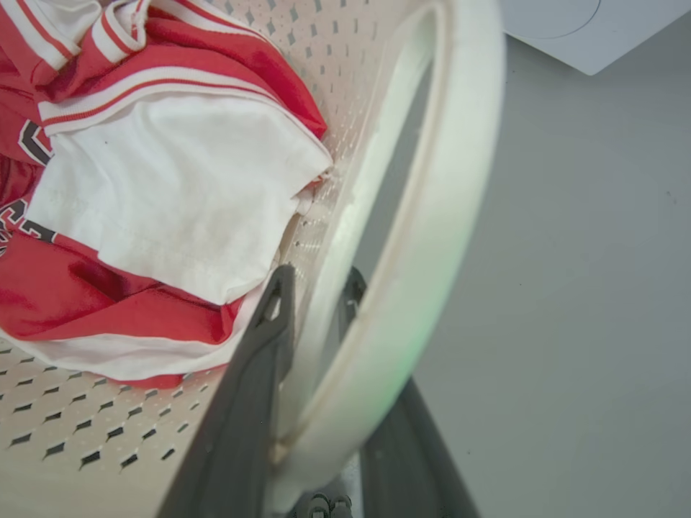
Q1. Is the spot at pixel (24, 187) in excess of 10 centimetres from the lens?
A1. Yes.

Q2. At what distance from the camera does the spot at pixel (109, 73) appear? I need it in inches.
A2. About 7.5 inches.

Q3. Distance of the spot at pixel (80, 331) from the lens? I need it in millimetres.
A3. About 179 millimetres.

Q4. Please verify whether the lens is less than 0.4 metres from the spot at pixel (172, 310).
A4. Yes.

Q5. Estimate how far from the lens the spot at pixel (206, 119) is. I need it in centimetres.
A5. About 19.0 centimetres.

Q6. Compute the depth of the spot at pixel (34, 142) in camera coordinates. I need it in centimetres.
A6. About 20.6 centimetres.

